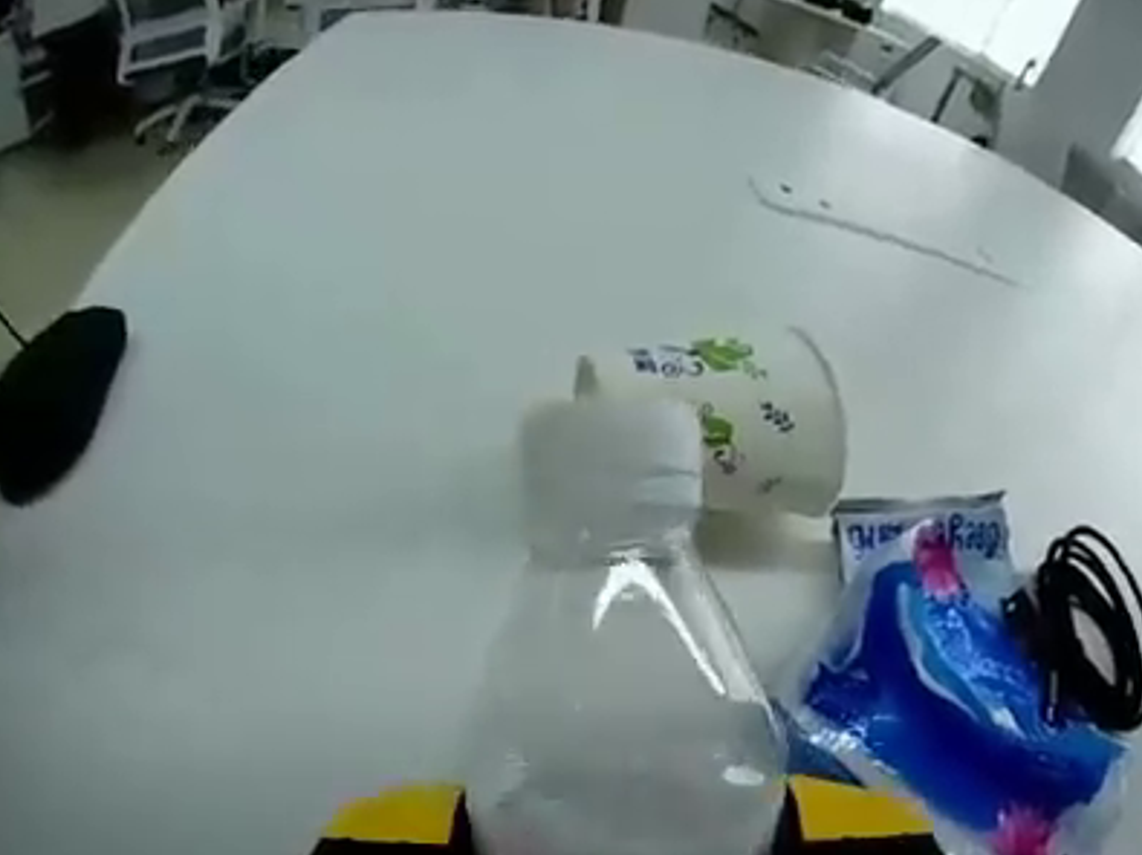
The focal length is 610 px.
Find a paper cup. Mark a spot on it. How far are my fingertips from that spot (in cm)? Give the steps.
Where the fingertips would meet: at (616, 752), depth ≈ 12.4 cm
Paper cup: at (741, 414), depth ≈ 18.9 cm
Forward = object depth - fingertip depth = 18.9 - 12.4 = 6.5 cm
Right of the fingertips ≈ 3.8 cm
Down from the fingertips ≈ -8.3 cm
Distance = sqrt(forward^2 + right^2 + down^2) = sqrt(6.5^2 + 3.8^2 + (-8.3)^2) = 11.2 cm
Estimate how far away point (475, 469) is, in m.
0.223
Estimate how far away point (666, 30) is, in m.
2.359
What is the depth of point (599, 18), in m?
2.306
